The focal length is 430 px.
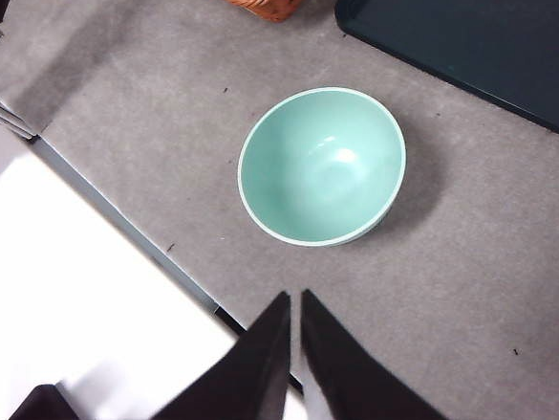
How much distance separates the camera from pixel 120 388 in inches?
13.97

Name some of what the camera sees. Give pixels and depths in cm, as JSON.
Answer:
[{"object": "mint-green bowl", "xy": [323, 165], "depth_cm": 35.6}]

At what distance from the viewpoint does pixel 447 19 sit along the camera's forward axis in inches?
14.20

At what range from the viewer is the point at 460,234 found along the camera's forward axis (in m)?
0.308

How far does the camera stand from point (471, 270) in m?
0.298

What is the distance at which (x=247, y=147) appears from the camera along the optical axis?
0.328m

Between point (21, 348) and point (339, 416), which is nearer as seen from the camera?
point (339, 416)

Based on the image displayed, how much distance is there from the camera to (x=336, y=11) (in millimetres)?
398

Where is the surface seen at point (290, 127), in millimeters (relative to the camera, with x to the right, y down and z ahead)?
(9, -67, 347)

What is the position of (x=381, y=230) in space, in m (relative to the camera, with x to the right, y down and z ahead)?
(0.078, 0.015, 0.328)

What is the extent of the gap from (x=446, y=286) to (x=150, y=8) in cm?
42.7

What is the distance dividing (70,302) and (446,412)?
12.66 inches

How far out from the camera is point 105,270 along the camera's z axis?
1.301 ft

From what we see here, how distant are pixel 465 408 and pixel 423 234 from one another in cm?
11.7

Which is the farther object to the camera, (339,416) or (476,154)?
(476,154)

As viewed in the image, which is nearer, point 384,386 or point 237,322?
point 384,386

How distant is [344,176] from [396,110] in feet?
0.234

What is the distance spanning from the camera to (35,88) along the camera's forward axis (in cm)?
50.5
